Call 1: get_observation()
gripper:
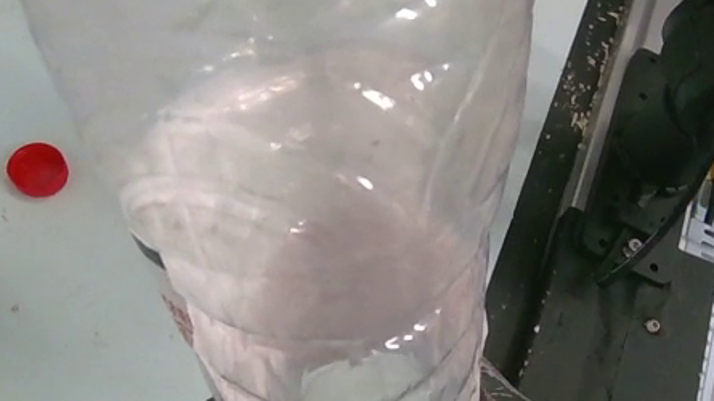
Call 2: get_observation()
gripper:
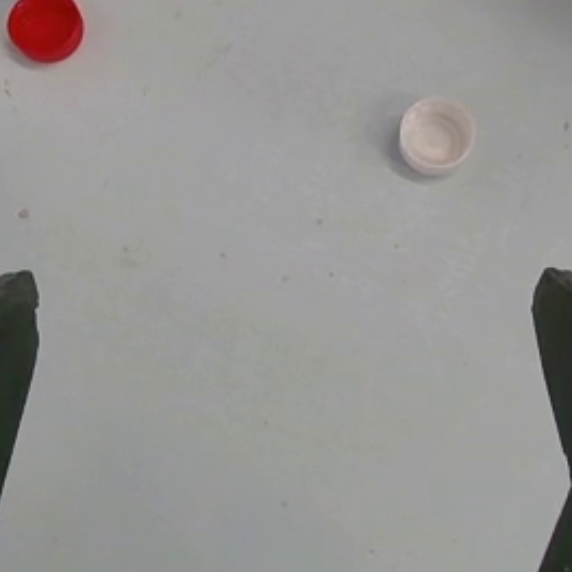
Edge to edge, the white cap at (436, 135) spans three centimetres.
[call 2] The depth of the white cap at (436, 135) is thirty-six centimetres.
